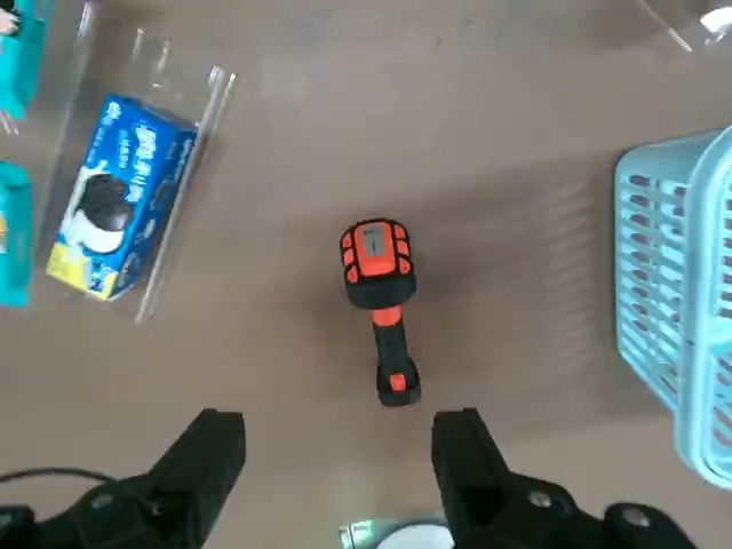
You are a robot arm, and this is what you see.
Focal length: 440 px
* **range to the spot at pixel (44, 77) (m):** 0.43
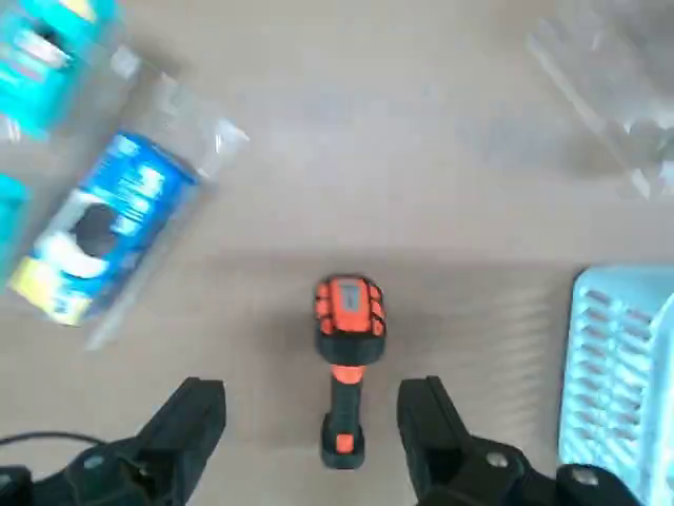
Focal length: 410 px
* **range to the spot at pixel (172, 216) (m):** 0.41
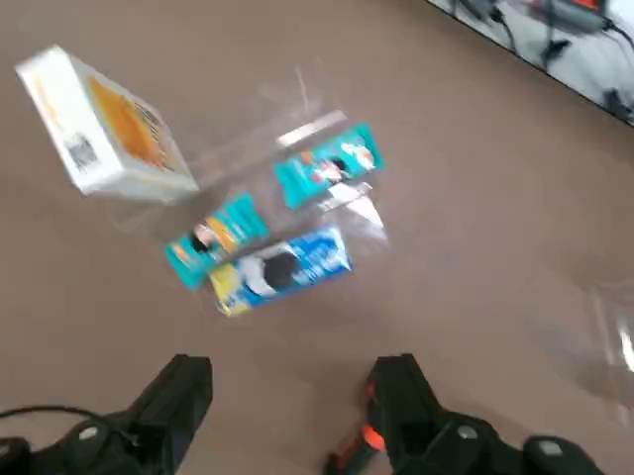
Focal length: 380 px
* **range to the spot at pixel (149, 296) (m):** 0.59
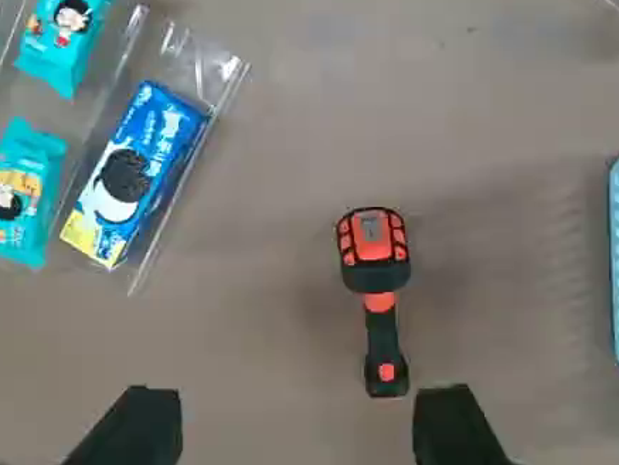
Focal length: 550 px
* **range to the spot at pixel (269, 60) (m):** 0.58
